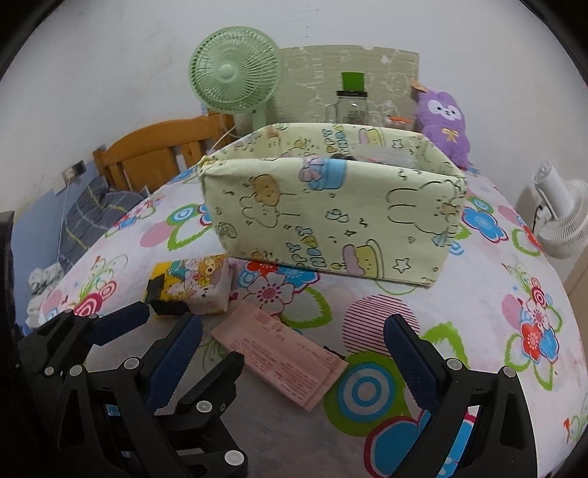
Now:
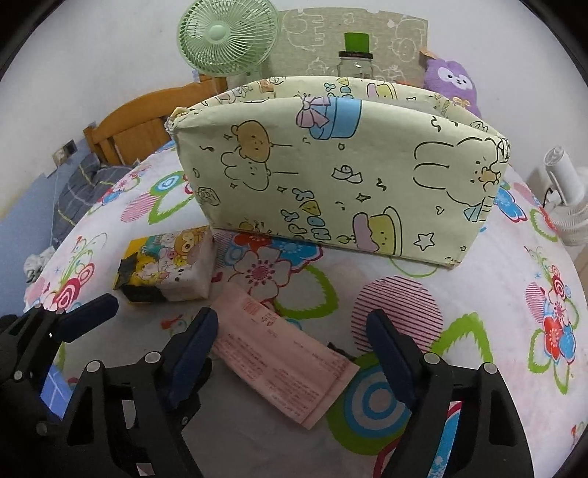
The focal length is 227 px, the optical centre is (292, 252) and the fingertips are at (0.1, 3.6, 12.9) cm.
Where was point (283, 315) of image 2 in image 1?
[287, 325]
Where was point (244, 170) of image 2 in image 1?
[258, 211]
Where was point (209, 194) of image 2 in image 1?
[228, 228]
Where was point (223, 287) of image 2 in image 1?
[239, 304]
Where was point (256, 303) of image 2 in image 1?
[266, 315]
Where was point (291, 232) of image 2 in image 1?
[294, 260]
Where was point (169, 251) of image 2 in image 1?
[194, 274]
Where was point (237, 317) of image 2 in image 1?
[251, 325]
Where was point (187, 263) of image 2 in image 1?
[210, 283]
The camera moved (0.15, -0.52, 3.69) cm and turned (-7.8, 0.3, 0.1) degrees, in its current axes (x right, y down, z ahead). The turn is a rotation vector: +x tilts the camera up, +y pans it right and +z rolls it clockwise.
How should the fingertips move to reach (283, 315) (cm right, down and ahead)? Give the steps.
In image 1: (287, 325)
Lens distortion: too large to triangulate
Depth by eye ~ 12.8 cm
Right of the camera = (x - centre x) * depth / focal length = (283 - 292) * 12.8 / 227 = -0.5 cm
Down from the camera = (y - centre y) * depth / focal length = (315 - 252) * 12.8 / 227 = 3.6 cm
From the fingertips = (right, down, depth) - fingertips = (-0.5, 3.6, 12.8) - (0.1, 3.6, 12.9) = (-0.6, 0.0, -0.1) cm
Between the fingers? yes
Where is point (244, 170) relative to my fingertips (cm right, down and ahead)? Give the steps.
In image 1: (258, 211)
Lens distortion: too large to triangulate
Depth by eye ~ 12.2 cm
Right of the camera ~ -2.8 cm
Down from the camera ~ -4.7 cm
From the fingertips = (right, down, depth) - fingertips = (-2.8, -4.7, 12.2) - (0.1, 3.6, 12.9) = (-2.9, -8.3, -0.7) cm
Between the fingers? no
